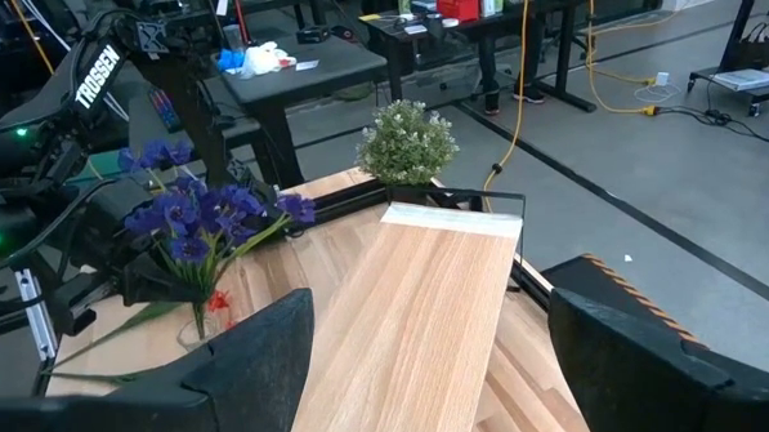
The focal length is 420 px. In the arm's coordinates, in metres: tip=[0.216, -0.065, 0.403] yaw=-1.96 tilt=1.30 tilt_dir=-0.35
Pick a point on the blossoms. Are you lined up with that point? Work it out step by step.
Blossoms: at (189, 212)
Going straight down, the gripper lands: below the picture
Error right in the picture ≈ -0.208 m
Error up in the picture ≈ 0.226 m
Picture right, in the arm's axes = (cos(yaw), sin(yaw)) = (cos(-1.96), sin(-1.96)) = (-0.379, -0.925)
Picture up, in the arm's axes = (-sin(yaw), cos(yaw)) = (0.925, -0.379)
Move = error right × picture right + error up × picture up = -0.208 × (-0.379, -0.925) + 0.226 × (0.925, -0.379) = (0.288, 0.107) m
Target = tip + move = (0.216, -0.065) + (0.288, 0.107) = (0.504, 0.042) m
Length of the move = √(0.288² + 0.107²) = 0.307 m
Lined up (within 0.02 m)? 0.307 ≥ 0.02, so no
